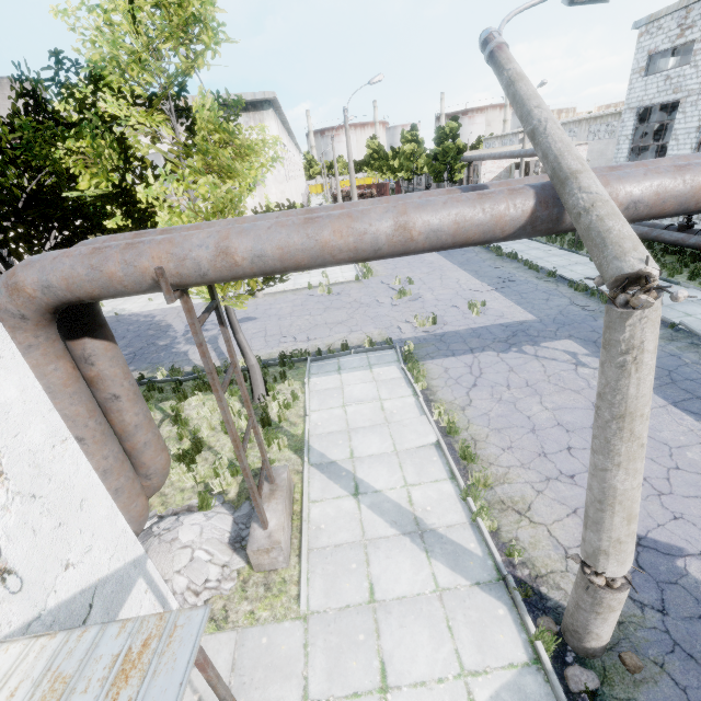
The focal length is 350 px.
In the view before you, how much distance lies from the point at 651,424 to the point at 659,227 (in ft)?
52.0

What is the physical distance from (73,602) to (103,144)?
791 cm

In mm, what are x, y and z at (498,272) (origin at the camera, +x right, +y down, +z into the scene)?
(7801, -4116, 18422)

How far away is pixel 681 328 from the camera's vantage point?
11203 millimetres

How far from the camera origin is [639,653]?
439 centimetres

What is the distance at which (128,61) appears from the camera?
5.86 meters

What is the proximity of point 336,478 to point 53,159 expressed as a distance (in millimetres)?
8108

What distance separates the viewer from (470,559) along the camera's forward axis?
5.66 meters

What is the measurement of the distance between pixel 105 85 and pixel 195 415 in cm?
761

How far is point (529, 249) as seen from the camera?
2167 cm

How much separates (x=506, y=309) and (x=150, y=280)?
1342 centimetres

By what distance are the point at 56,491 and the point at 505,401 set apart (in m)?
8.87

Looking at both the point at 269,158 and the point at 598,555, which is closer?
the point at 598,555

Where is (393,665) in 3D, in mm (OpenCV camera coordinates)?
(566, 4117, 4582)

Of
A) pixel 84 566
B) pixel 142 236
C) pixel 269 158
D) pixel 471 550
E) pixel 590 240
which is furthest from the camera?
pixel 269 158

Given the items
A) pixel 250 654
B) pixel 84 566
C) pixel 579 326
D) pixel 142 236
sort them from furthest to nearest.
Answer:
pixel 579 326 > pixel 250 654 > pixel 142 236 > pixel 84 566

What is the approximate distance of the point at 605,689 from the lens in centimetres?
414

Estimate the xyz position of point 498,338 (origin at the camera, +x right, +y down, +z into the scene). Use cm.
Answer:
(509, -39, 1202)

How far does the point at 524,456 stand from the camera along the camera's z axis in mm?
7387

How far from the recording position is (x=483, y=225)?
373 cm

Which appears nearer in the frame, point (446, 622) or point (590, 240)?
point (590, 240)

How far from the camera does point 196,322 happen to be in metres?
4.21
